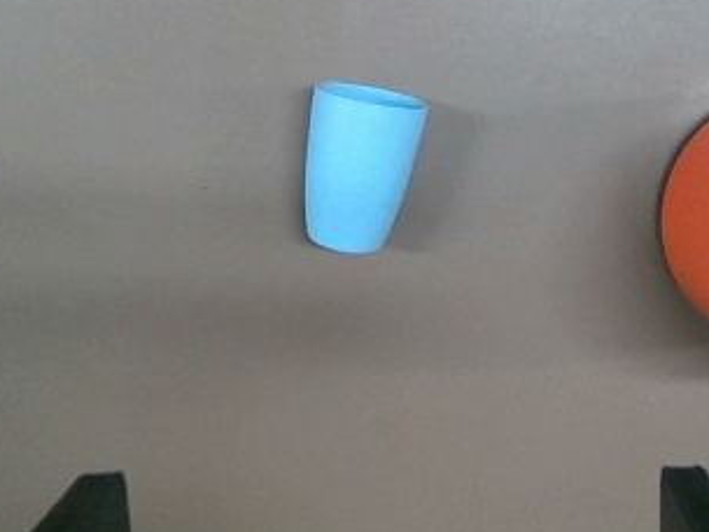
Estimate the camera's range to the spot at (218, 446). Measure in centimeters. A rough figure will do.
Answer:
roughly 72 cm
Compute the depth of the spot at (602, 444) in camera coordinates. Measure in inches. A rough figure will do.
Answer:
roughly 27 in
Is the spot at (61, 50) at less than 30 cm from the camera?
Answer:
nope
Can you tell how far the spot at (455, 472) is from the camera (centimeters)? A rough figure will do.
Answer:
roughly 71 cm
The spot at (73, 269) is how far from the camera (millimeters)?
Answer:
roughly 697 mm
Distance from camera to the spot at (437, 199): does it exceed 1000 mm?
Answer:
nope
